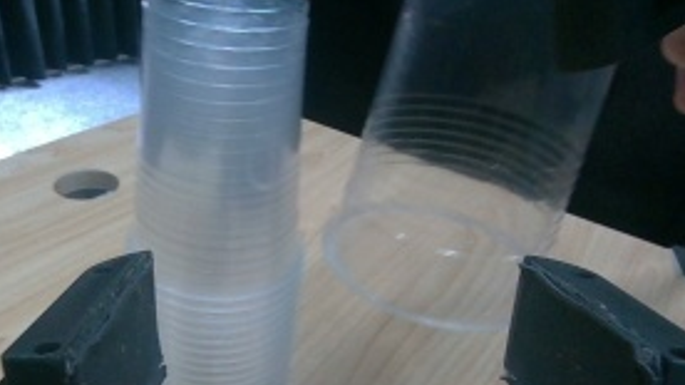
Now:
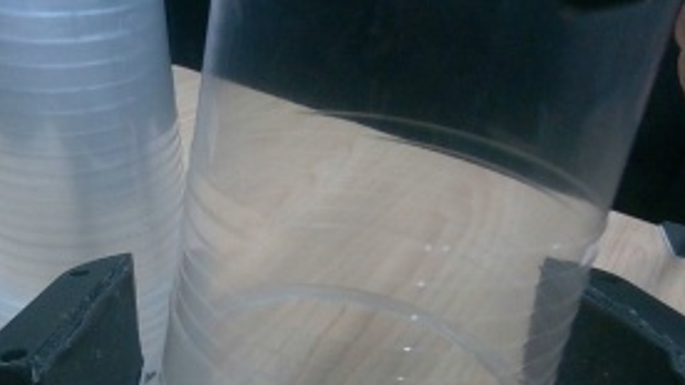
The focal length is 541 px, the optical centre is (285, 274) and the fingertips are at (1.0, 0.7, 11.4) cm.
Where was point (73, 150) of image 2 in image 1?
[226, 166]
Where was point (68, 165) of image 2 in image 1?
[220, 180]
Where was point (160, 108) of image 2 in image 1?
[291, 135]
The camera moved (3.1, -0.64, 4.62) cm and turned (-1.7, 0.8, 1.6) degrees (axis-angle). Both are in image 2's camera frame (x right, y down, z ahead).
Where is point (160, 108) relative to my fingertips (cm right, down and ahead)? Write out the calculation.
Match in image 1: (291, 135)
Lens distortion: small
With the camera's turn undone = (291, 135) rotated by (1.7, -0.8, -1.6) degrees = (279, 118)
Shift in x = 279 − 160 = 119 px
Pixels from centre = 279 − 285 = -6 px
Depth = (focal length × move right − pixels from centre × move ahead) / shift = (541 × 3.1 − (-6) × 4.62) / 119 = (1677.1 − (-27.72)) / 119 = 1704.82 / 119 = 14.3 cm
Right of the camera = (x − centre x) × depth / focal length = (160 − 285) × 14.3 / 541 = -3.3 cm
Down from the camera = (y − centre y) × depth / focal length = (108 − 274) × 14.3 / 541 = -4.4 cm
From the fingertips = (right, down, depth) − fingertips = (-3.3, -4.4, 14.3) − (1.0, 0.7, 11.4) = (-4.3, -5.1, 2.9) cm
Between the fingers? no
